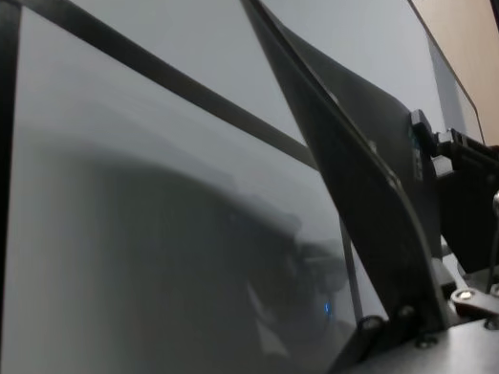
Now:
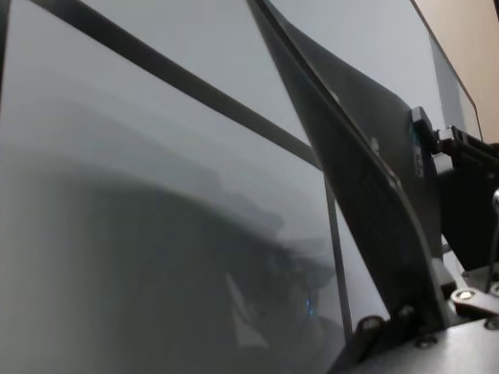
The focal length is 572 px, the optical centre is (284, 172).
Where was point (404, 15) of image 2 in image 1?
[404, 19]
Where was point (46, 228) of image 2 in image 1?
[63, 248]
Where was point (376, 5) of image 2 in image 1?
[377, 10]
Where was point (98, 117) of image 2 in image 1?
[112, 132]
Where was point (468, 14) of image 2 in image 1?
[465, 17]
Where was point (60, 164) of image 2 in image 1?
[75, 181]
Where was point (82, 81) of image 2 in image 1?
[95, 97]
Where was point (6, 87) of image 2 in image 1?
[19, 105]
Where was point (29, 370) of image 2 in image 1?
out of view
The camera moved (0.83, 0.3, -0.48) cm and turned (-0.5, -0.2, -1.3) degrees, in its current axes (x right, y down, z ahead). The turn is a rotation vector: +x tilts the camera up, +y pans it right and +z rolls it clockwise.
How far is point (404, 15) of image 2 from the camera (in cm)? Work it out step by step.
In image 1: (404, 19)
Lens distortion: small
Corrected for the turn = (404, 19) rotated by (0.5, 0.2, 1.3) degrees = (410, 16)
Parallax in x = 410 − 404 = 6 px, too small to triangulate
Depth by eye ≈ 93.1 cm
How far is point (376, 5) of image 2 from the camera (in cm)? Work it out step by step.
In image 1: (377, 10)
Lens distortion: small
Corrected for the turn = (377, 10) rotated by (0.5, 0.2, 1.3) degrees = (383, 7)
Parallax in x = 383 − 376 = 7 px, too small to triangulate
Depth by eye ≈ 77.5 cm
